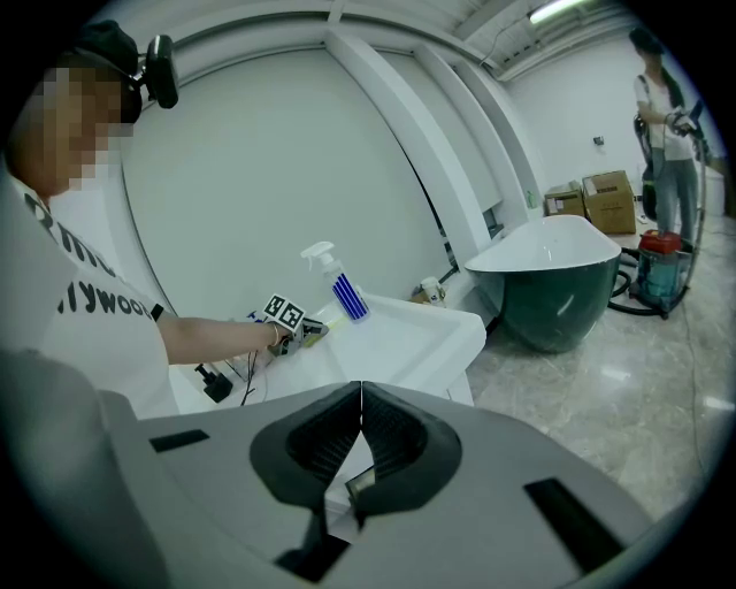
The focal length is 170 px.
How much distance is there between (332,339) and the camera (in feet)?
1.628

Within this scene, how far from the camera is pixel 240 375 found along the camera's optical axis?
19.05 inches

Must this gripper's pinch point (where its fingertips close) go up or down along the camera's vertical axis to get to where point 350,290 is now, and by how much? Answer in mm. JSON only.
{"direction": "up", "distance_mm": 76}

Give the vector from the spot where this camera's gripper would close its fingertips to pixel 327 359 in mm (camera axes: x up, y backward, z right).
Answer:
(-97, -307, -83)

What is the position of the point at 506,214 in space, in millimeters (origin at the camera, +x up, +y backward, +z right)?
(868, -1384, 1469)

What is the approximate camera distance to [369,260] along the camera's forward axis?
930 millimetres

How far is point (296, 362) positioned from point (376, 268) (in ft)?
2.143

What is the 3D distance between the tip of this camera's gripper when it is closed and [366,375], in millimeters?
197

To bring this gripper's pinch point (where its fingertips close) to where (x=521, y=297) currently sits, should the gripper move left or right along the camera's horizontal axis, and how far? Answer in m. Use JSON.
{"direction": "right", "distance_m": 0.635}

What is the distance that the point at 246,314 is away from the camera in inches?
28.02

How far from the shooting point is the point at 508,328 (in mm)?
794

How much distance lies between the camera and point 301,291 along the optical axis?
0.805 meters

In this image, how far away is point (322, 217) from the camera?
2.627 ft

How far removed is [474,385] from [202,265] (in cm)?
151.5

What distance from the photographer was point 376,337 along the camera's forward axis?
0.378m

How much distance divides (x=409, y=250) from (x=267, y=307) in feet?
2.878

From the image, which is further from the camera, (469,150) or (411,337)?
(469,150)

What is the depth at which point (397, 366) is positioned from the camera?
264mm

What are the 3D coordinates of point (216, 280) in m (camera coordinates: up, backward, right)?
(0.085, -0.642, -0.656)

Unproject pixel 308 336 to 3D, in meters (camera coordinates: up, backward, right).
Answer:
(-0.115, -0.513, -0.167)

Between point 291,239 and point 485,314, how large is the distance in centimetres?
124.1

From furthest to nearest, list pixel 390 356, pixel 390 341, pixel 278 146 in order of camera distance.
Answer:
pixel 278 146, pixel 390 341, pixel 390 356

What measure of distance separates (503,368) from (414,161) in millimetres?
1388

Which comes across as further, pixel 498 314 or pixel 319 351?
pixel 498 314

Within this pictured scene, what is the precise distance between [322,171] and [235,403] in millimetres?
1053

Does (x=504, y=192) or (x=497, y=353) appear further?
(x=504, y=192)

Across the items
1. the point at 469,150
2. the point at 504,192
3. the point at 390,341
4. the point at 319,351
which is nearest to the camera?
the point at 390,341
